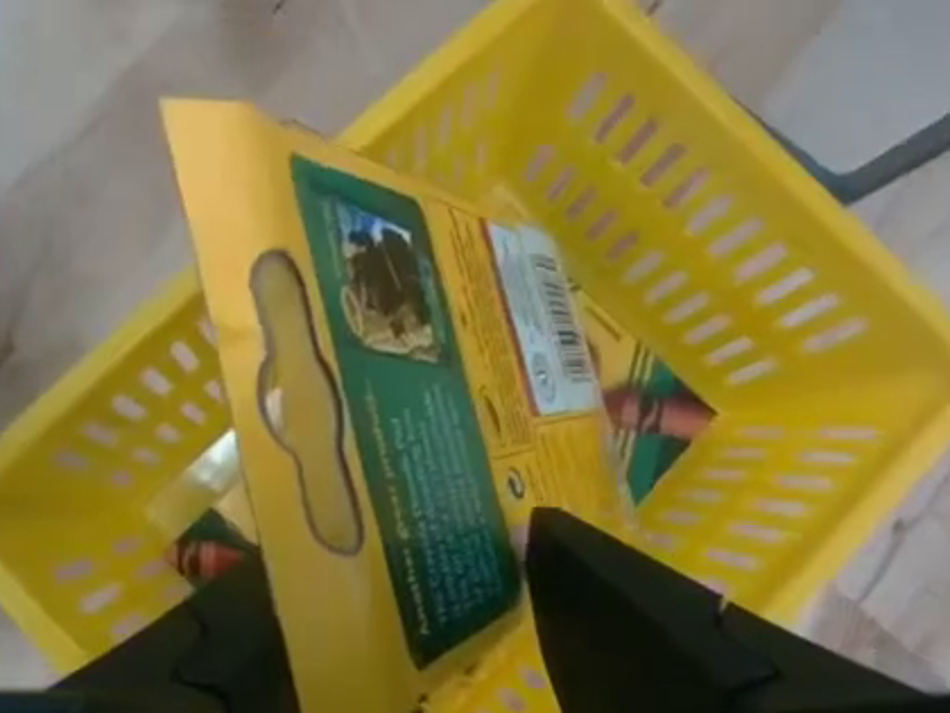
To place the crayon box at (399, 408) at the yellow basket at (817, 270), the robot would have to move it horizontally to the right in the image.
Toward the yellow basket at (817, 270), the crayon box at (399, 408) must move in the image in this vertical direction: up.
